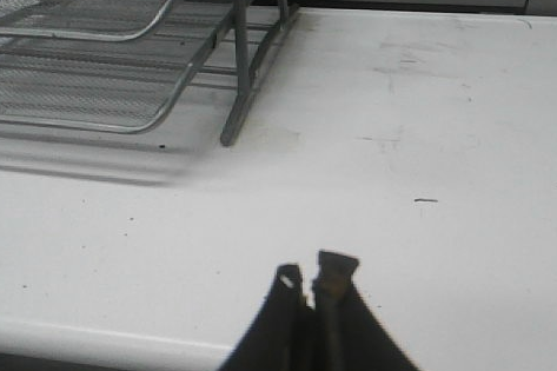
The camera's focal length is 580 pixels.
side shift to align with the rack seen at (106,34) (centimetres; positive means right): -13
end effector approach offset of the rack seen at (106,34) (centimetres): 27
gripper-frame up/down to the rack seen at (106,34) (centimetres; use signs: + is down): -1
